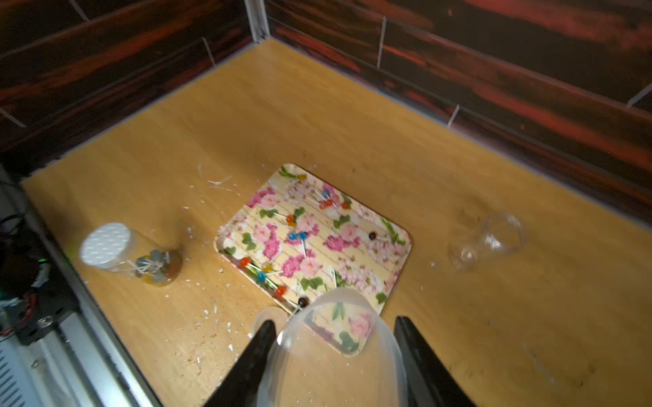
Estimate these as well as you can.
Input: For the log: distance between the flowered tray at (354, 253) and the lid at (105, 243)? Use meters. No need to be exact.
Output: 0.35
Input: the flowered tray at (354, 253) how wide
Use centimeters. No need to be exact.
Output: 30
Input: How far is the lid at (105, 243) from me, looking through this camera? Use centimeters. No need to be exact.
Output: 28
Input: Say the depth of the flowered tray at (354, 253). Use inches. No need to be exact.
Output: 16
